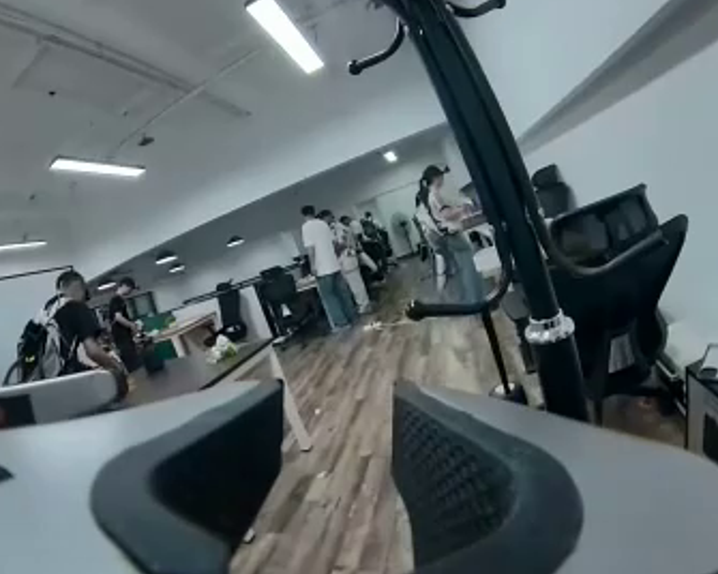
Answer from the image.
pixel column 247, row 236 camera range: 4664mm.
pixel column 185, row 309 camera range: 4714mm.
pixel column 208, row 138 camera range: 4016mm.
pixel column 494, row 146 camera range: 303mm.
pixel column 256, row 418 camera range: 88mm.
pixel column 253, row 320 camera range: 4599mm.
